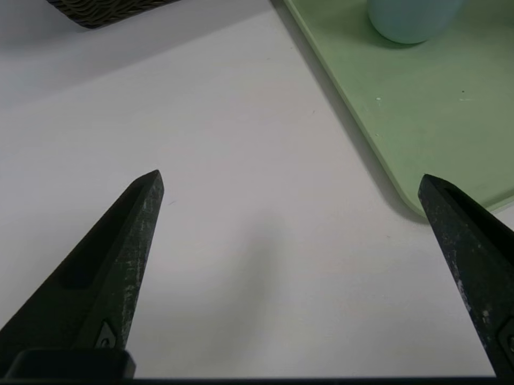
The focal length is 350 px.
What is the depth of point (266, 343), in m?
0.209
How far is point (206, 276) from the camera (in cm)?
22.3
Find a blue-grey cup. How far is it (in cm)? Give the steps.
Position in the image: (407, 20)
Edges: (371, 21), (450, 21)
Apparent size = 450 − 371 = 79 px
True size ≈ 5.6 cm
Distance = focal length × true size / apparent size = 350 × 5.6 / 79 = 24.8 cm
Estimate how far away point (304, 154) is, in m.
0.248
